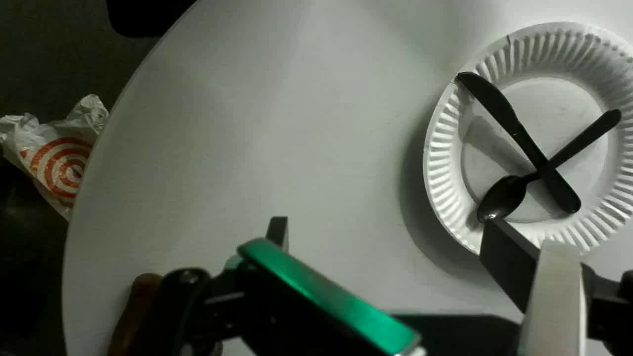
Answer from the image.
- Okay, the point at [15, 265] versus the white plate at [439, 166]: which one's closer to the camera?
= white plate at [439, 166]
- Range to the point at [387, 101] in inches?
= 13
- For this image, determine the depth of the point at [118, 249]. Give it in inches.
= 15
